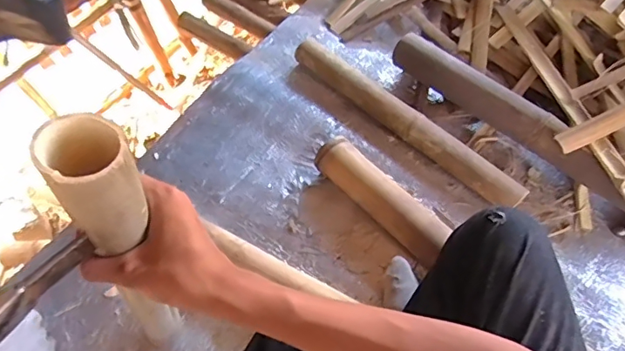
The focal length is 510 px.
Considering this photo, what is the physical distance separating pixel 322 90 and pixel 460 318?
56.2 centimetres

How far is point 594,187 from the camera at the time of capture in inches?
31.19

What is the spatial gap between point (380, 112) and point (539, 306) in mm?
466

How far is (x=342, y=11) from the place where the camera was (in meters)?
1.109

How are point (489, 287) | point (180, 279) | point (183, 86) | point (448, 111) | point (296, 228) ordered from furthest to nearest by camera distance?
point (183, 86) > point (448, 111) > point (296, 228) > point (489, 287) > point (180, 279)

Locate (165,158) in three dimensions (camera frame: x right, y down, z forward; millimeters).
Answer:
(-262, -30, 947)

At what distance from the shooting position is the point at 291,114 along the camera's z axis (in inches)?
38.13

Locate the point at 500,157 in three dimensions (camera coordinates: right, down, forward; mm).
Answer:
(351, -34, 914)

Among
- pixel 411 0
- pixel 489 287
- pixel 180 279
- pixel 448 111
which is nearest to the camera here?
pixel 180 279

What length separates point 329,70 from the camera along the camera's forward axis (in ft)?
3.217

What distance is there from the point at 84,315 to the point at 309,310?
52.8 cm

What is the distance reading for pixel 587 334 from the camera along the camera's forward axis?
0.713 meters

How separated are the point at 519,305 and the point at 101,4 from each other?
131.1 centimetres

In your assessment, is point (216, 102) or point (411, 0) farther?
point (411, 0)

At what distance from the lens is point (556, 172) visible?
0.857 meters

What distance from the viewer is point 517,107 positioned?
83.7 centimetres

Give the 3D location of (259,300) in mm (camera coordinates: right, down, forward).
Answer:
(-41, 101, 407)

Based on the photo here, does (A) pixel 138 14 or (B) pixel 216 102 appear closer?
(B) pixel 216 102

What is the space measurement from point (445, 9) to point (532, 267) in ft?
2.251

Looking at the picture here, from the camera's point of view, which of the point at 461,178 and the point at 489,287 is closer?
the point at 489,287

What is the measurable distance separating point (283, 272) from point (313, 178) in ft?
0.638

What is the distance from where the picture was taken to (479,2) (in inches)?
40.83

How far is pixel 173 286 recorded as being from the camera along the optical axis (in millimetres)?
407
